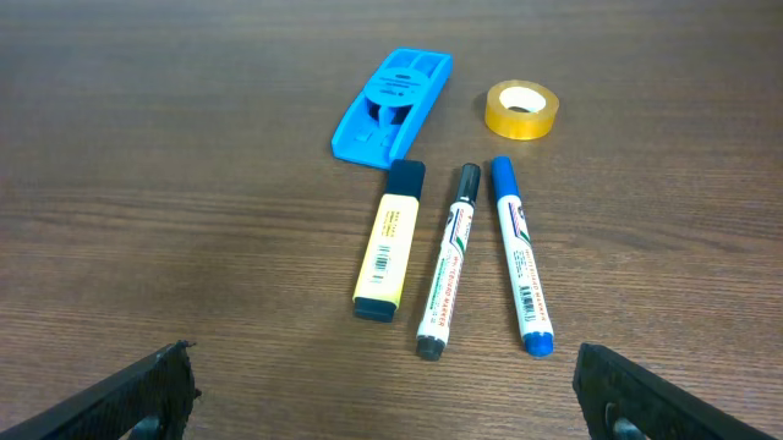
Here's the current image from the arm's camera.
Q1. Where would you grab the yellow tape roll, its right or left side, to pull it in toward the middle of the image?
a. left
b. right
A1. a. left

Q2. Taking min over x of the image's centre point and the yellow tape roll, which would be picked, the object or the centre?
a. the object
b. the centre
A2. b. the centre

